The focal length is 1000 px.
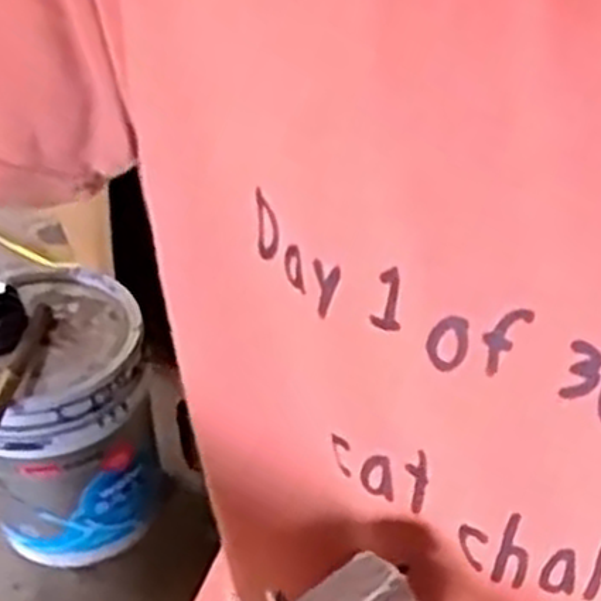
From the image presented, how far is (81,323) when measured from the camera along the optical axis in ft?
5.448

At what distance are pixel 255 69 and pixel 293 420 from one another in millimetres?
86

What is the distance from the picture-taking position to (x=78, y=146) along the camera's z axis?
0.340 m

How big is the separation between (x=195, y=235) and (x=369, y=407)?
6.4 cm

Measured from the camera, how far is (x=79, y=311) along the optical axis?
167.9cm

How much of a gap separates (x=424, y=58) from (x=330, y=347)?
0.073m

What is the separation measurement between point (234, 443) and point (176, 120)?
3.35 inches

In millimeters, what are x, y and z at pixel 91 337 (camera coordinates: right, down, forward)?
(-325, 60, 1632)

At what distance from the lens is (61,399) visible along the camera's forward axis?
4.907ft

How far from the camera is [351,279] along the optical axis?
0.726 feet

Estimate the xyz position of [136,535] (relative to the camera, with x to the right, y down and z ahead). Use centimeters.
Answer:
(-27.6, 39.8, 171.8)

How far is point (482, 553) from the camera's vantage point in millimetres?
223

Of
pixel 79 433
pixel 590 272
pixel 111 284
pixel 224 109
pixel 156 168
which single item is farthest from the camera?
pixel 111 284

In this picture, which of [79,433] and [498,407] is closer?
[498,407]

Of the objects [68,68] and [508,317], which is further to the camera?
[68,68]

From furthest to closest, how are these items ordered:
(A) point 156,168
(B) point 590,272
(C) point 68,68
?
(C) point 68,68 → (A) point 156,168 → (B) point 590,272

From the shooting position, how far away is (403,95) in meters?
0.198

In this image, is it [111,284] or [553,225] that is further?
[111,284]

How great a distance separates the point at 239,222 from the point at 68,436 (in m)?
1.332

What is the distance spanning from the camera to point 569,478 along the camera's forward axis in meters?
0.209

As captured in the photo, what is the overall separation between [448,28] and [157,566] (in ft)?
5.547

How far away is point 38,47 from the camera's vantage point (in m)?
0.307

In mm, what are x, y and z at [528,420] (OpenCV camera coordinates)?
(48, 25, 208)
